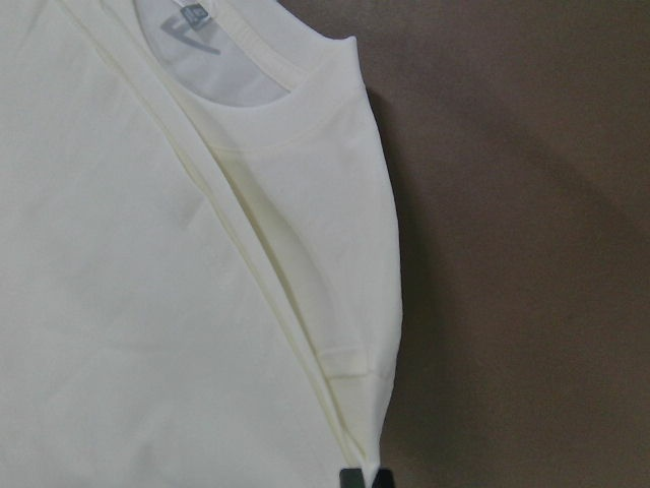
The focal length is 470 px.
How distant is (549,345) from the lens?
0.20 m

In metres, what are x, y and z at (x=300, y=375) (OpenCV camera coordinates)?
(-0.012, 0.062, 0.220)

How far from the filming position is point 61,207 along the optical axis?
10.83 inches

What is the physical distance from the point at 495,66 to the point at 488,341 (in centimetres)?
12.0

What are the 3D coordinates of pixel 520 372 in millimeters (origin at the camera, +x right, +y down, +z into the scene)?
(84, 56, 204)

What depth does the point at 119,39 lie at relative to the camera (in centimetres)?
25.9

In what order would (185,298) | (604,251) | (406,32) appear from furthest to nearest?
1. (185,298)
2. (406,32)
3. (604,251)

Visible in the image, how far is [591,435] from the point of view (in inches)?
7.71

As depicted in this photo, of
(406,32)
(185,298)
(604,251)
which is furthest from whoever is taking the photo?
(185,298)

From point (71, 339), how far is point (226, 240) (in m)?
0.12

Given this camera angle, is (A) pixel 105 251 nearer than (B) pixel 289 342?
No

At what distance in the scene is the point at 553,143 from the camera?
198 millimetres

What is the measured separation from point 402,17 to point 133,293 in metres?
0.20

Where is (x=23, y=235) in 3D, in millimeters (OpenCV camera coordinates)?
(-184, -4, 285)

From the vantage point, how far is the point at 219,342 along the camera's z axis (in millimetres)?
243

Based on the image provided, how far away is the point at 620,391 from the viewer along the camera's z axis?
19.3 cm

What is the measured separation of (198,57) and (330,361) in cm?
16.8

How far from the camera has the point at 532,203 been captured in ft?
0.66

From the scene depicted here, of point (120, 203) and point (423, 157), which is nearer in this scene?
point (423, 157)

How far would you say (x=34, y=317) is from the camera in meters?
0.28

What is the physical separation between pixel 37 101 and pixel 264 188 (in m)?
0.16

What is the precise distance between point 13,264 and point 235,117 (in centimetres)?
17.2

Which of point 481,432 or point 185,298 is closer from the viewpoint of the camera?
point 481,432
